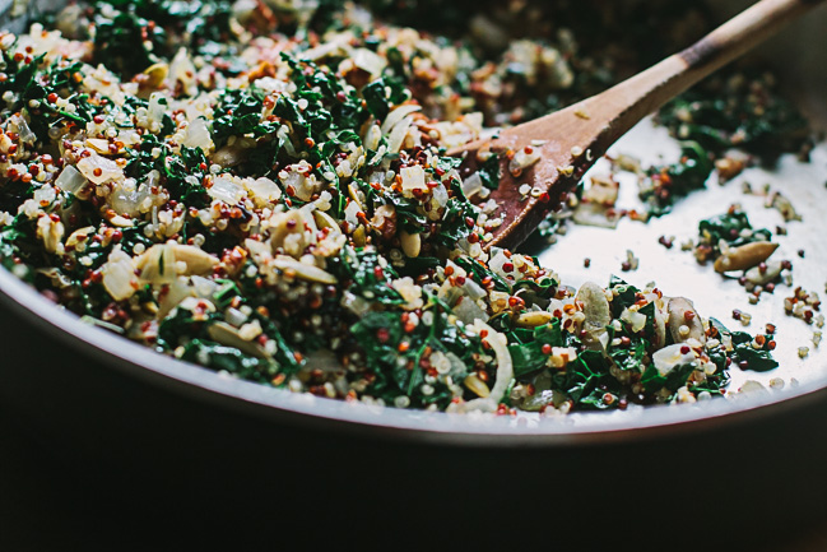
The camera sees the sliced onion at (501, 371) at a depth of 198 mm.
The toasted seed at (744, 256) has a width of 5 mm.
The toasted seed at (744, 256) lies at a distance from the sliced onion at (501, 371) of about 71 mm.
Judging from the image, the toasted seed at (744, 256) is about 14 mm long.
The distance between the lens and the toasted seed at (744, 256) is 239 mm.
